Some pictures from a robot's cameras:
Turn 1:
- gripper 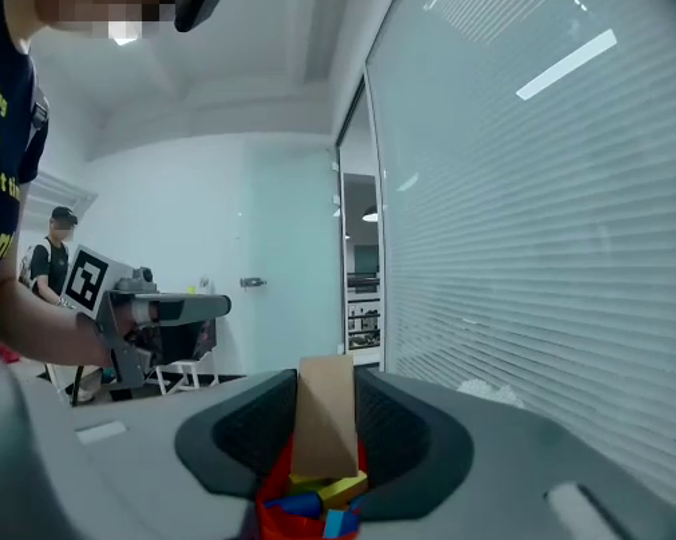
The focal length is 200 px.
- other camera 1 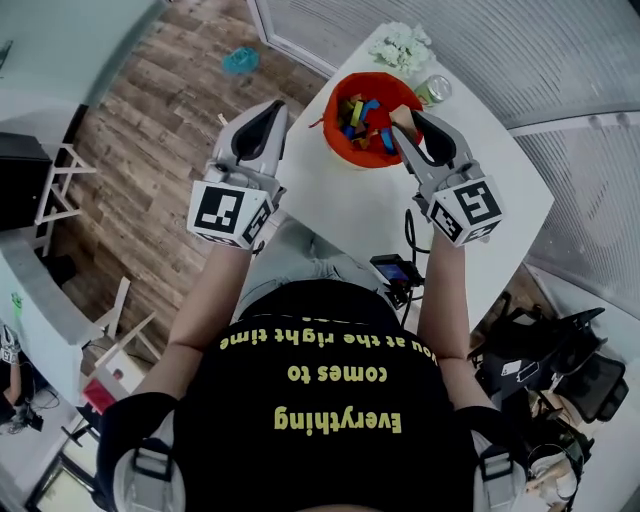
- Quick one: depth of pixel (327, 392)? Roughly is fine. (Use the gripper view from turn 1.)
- 10 cm
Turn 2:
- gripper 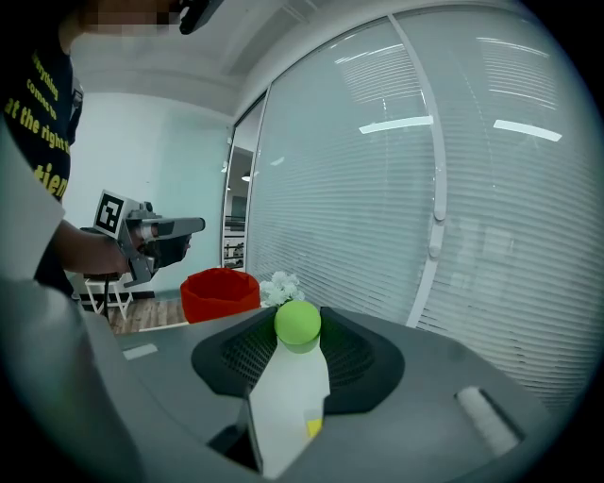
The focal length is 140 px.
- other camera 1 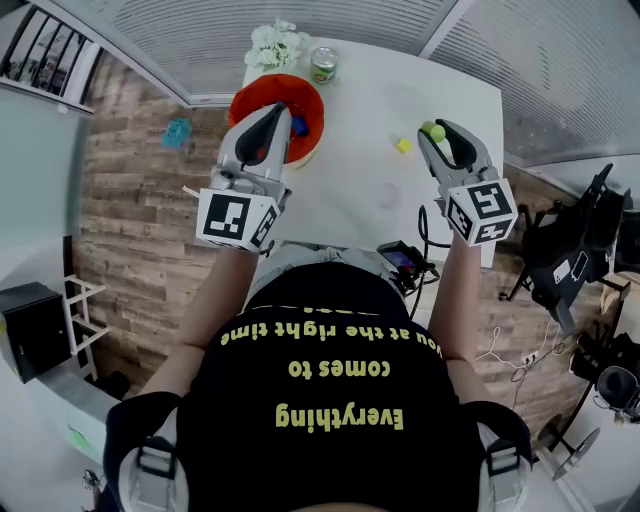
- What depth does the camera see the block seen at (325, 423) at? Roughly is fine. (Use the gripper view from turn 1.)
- 10 cm
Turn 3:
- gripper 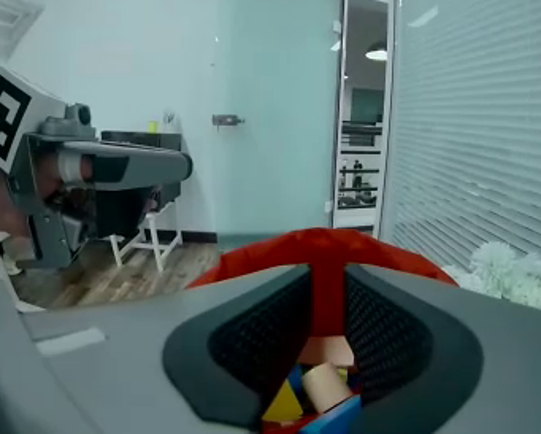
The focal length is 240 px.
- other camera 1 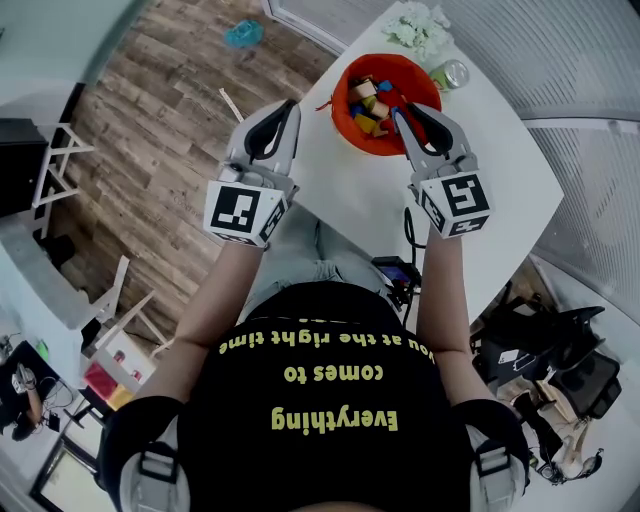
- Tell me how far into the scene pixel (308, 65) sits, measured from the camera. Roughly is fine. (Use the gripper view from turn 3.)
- 146 cm
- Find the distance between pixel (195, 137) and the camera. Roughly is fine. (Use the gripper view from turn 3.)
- 174 cm
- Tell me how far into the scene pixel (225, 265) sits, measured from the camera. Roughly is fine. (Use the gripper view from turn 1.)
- 164 cm
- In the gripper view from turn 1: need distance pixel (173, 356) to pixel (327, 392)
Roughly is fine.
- 23 cm
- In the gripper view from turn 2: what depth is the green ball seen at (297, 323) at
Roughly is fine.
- 10 cm
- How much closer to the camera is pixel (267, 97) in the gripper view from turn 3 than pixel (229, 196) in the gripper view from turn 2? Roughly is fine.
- 57 cm
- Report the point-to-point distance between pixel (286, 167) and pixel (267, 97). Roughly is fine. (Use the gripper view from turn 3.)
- 54 cm
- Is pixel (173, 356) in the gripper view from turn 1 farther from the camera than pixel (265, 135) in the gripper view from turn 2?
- no
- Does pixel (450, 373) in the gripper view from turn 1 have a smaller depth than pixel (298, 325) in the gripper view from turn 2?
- no
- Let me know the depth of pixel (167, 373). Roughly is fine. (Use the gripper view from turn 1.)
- 152 cm
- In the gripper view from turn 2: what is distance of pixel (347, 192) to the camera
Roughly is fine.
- 50 cm
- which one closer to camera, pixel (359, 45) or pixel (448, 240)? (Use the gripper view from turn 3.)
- pixel (448, 240)
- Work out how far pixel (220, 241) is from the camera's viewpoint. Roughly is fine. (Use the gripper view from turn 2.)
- 179 cm
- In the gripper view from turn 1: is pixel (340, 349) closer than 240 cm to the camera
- yes
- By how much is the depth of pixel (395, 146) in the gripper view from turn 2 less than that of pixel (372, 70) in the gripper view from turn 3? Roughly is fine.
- 145 cm
